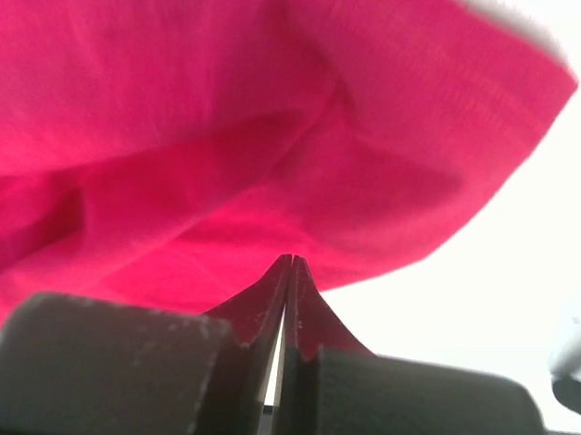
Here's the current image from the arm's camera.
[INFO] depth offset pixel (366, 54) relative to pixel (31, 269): -5.1 cm
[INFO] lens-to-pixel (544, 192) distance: 14.1 cm
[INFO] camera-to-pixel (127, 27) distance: 10.3 cm
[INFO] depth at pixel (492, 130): 11.8 cm
